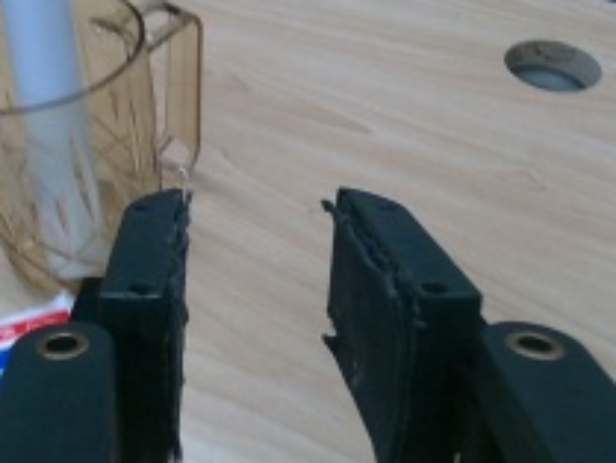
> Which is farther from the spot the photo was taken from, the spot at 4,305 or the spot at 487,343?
spot at 4,305
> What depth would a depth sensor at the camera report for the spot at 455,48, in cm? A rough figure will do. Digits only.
38
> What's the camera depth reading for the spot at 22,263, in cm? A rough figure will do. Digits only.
24
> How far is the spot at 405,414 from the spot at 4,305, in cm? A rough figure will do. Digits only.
22
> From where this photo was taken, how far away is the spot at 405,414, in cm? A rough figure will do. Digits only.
8
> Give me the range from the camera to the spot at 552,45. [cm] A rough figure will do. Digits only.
39
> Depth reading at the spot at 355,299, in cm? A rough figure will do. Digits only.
9
